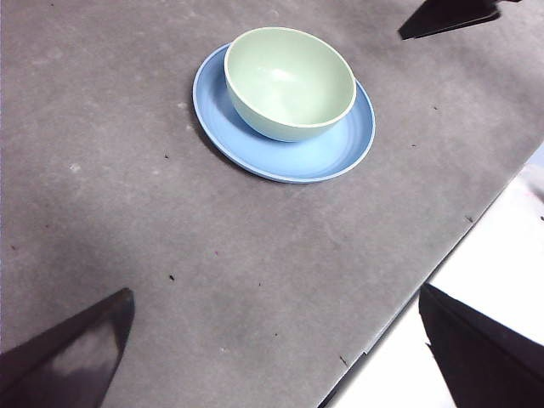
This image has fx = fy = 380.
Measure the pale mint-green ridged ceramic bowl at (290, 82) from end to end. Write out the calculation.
Real span ≈ 13.3 cm
Endpoints: (247, 31), (325, 129)
Span in the image = √((325 − 247)² + (129 − 31)²) = 125 px
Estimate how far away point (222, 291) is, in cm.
32.6
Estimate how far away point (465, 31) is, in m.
0.61
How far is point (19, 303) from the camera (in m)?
0.29
